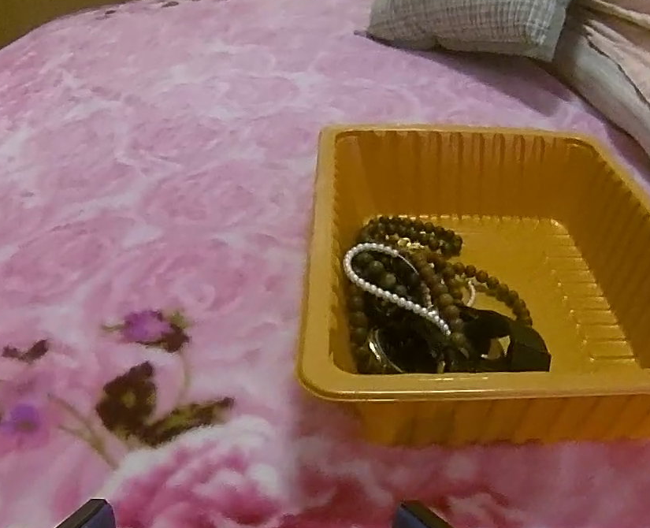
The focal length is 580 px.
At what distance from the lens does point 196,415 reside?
26.5 centimetres

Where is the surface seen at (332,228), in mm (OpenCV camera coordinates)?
(4, -19, 305)

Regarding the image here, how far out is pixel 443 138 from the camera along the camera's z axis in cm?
41.8

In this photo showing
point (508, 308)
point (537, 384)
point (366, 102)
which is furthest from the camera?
point (366, 102)

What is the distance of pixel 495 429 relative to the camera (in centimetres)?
24.3

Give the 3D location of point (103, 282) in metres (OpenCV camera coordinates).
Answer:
(-0.142, 0.009, 0.363)

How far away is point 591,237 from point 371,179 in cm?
16.2

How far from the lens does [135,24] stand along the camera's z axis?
1095mm

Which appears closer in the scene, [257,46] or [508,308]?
[508,308]

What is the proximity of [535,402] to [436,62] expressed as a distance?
2.238 ft

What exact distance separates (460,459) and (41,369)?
0.219 m

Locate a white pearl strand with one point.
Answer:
[409, 305]

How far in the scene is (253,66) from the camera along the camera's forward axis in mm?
799

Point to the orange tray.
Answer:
(530, 412)

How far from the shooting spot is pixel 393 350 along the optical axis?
0.898 ft

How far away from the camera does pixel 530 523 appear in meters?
0.219

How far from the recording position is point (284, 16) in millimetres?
1083

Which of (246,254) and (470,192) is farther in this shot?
(470,192)

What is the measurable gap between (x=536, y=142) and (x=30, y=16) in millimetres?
2340
